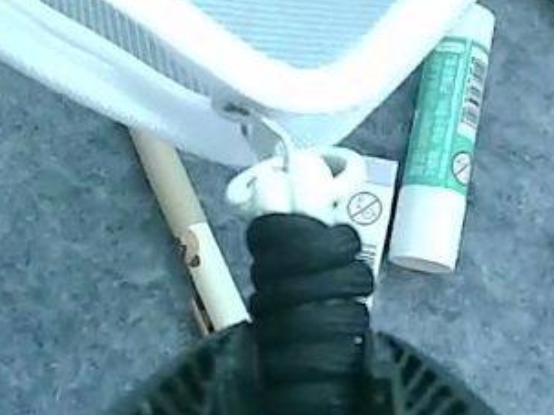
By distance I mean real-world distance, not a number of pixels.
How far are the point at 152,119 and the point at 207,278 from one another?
0.07m

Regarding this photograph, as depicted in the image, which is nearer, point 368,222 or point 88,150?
point 368,222

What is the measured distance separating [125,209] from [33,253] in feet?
0.10

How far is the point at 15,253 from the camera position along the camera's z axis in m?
0.26

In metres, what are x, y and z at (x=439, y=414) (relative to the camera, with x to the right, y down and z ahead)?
(0.021, 0.027, 0.105)

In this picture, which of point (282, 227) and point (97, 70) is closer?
point (282, 227)

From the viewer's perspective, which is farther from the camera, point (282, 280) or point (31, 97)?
point (31, 97)

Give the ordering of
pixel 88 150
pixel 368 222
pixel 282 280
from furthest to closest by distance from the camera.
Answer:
pixel 88 150
pixel 368 222
pixel 282 280

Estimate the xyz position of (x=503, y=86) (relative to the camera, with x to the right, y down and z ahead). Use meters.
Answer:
(0.072, -0.038, 0.257)

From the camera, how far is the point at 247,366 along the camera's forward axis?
0.12m

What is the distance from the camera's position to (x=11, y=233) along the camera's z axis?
0.846 feet

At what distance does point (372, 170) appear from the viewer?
9.38 inches

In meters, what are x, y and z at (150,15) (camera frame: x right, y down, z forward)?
(-0.024, -0.036, 0.158)

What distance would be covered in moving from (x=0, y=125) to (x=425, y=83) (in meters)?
0.13

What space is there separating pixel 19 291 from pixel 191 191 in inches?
2.30

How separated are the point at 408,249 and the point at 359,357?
0.375 ft

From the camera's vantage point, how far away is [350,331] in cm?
12.1

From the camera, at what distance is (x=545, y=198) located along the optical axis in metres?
0.25

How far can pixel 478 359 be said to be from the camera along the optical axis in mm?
237

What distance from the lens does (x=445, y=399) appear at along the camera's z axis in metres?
0.11

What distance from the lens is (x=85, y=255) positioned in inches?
10.01

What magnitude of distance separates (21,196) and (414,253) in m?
0.12

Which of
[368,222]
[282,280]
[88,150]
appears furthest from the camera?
[88,150]
